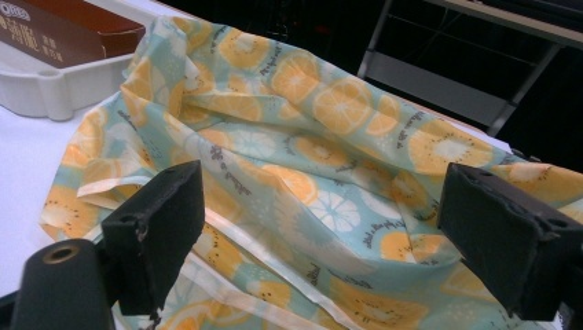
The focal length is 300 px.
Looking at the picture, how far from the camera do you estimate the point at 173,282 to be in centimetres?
7.7

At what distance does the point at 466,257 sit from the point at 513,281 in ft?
0.053

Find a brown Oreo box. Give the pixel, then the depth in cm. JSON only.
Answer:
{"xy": [65, 28], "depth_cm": 25.2}

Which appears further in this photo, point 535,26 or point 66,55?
point 535,26

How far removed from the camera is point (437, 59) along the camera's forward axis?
1561 millimetres

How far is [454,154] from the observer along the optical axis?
0.186m

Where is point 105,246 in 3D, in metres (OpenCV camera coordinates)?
(-0.039, 0.017, 0.063)

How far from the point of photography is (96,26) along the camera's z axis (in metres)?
0.250

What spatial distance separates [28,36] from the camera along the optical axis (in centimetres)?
27.9

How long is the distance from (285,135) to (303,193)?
0.069 metres

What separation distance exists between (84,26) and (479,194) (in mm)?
301

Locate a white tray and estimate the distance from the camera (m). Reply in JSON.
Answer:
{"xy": [48, 85], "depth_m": 0.211}

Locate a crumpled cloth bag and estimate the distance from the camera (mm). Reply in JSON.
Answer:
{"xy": [310, 157], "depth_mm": 254}

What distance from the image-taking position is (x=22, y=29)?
0.911 feet

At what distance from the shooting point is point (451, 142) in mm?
191

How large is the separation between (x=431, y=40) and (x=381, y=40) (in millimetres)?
254

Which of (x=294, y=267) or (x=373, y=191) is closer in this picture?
(x=294, y=267)

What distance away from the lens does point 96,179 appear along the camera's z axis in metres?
0.168

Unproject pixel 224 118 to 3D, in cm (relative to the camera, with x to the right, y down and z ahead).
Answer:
(-5.9, -4.2, 27.0)

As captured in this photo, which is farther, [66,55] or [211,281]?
[66,55]
